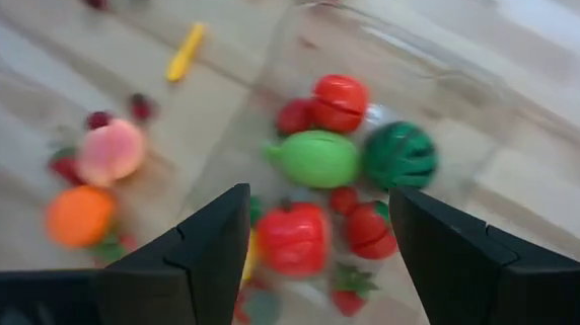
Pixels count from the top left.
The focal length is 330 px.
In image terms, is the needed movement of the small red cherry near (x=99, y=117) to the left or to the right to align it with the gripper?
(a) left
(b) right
b
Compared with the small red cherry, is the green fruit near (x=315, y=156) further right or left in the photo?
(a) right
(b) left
a
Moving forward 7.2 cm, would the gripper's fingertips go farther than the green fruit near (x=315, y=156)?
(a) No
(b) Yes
a
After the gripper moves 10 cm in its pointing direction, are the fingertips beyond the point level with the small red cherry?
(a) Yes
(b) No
b
